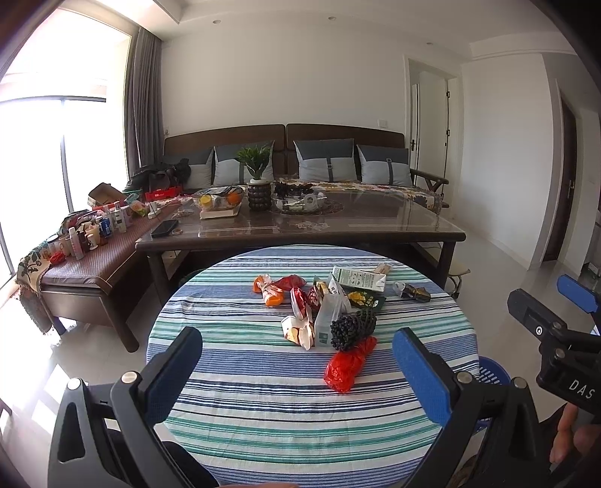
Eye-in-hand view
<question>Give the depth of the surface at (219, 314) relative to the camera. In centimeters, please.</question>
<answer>43.6 centimeters</answer>
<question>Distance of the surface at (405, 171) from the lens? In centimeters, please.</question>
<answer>202.5 centimeters</answer>
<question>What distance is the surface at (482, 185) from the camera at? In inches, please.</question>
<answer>76.8 inches</answer>
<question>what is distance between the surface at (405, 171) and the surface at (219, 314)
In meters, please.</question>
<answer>2.255 meters</answer>
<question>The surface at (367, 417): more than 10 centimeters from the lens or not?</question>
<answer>yes</answer>
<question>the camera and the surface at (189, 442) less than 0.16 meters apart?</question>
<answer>no</answer>
